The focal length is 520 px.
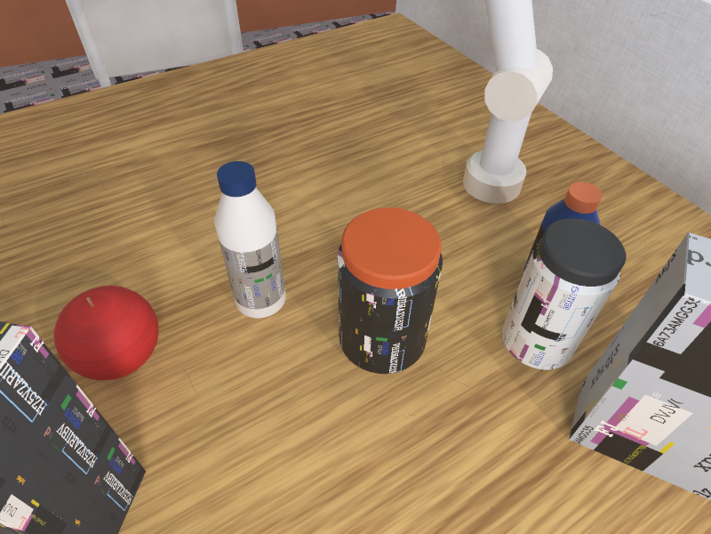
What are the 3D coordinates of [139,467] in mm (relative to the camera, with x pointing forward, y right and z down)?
(405, -170, 157)

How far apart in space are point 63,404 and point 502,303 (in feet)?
1.321

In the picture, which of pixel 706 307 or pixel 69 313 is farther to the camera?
pixel 69 313

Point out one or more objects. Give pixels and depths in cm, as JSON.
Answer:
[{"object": "bottle", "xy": [249, 242], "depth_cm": 44.0}, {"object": "jar", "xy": [387, 287], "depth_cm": 38.6}]

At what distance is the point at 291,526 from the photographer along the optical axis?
39.3cm

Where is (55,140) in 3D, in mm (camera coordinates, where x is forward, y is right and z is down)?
(715, -415, -175)

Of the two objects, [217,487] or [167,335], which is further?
[167,335]

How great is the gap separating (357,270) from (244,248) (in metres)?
0.115

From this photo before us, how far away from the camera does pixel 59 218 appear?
0.612 meters

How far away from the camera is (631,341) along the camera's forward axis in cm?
36.2

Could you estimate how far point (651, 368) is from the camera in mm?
341

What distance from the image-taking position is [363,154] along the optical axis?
2.307 feet

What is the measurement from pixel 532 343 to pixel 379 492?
18.4 cm

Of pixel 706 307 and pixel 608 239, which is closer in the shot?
pixel 706 307

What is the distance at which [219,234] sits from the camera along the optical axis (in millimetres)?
443

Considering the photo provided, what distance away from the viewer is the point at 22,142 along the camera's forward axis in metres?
0.709

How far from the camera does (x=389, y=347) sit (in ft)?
1.446

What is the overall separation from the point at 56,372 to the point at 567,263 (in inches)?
13.73
